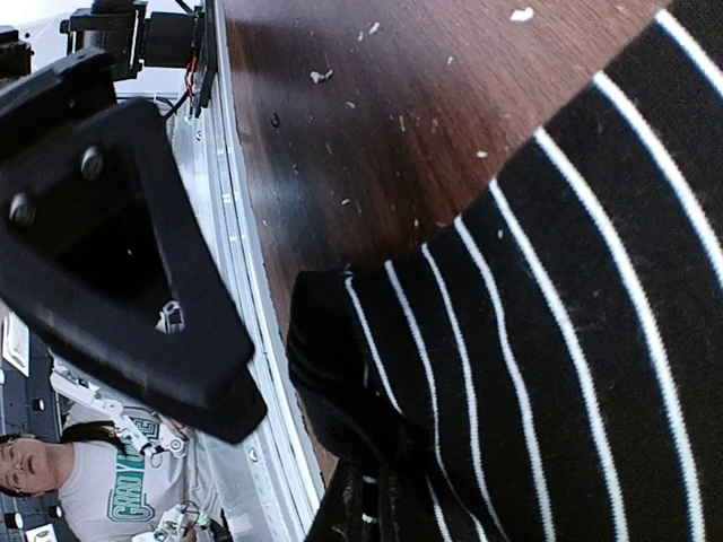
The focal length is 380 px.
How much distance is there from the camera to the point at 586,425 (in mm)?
48

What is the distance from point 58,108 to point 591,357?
13.6 centimetres

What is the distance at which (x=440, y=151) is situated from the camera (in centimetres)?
7.8

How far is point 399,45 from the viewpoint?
0.085 meters

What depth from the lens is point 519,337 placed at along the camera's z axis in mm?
59

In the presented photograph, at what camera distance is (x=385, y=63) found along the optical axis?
0.091m

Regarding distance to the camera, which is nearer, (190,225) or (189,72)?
(190,225)

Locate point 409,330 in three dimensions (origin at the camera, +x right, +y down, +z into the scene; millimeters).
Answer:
(9, 14, 83)

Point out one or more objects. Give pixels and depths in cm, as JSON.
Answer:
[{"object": "striped sock", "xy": [542, 340], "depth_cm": 5.5}]

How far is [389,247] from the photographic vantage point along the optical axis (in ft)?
0.315

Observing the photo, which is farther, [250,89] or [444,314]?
[250,89]

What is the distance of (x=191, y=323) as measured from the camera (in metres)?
0.069

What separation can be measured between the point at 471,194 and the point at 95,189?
0.088m

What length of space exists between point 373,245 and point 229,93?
206 mm

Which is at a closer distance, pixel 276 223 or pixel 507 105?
pixel 507 105

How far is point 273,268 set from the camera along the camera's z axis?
17.0cm

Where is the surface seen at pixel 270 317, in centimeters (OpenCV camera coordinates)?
(-4.8, 2.5, 18.5)
